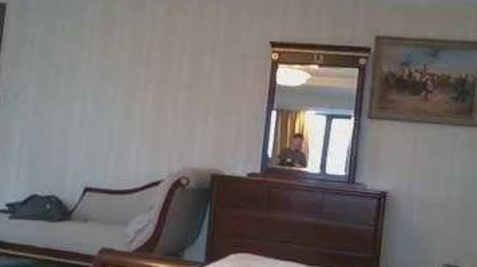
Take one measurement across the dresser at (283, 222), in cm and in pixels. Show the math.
Actual size ≈ 109.4 cm
Opposite edges: (210, 216), (381, 230)
Apparent size = √((381 - 210)² + (230 - 216)²) = 172 px
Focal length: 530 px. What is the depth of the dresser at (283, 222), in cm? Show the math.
Distance = focal length · actual size / apparent size = 530 · 109.4 / 172 = 337.1 cm
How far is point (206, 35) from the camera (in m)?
3.927
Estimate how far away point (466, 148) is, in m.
3.591
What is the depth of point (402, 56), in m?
3.681
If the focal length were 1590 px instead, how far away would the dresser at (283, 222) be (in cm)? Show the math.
Distance = focal length · actual size / apparent size = 1590 · 109.4 / 172 = 1011.3 cm
